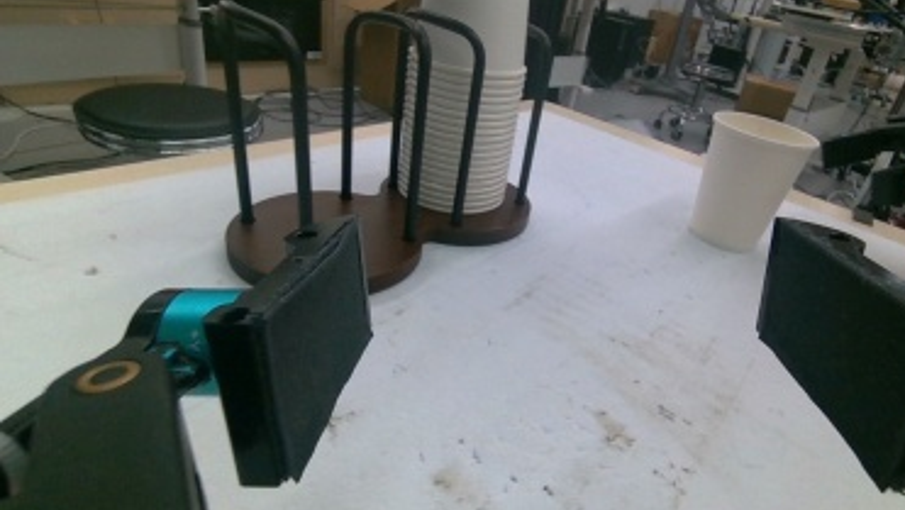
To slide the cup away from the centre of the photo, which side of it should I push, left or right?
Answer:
left
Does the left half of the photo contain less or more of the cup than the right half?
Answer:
less
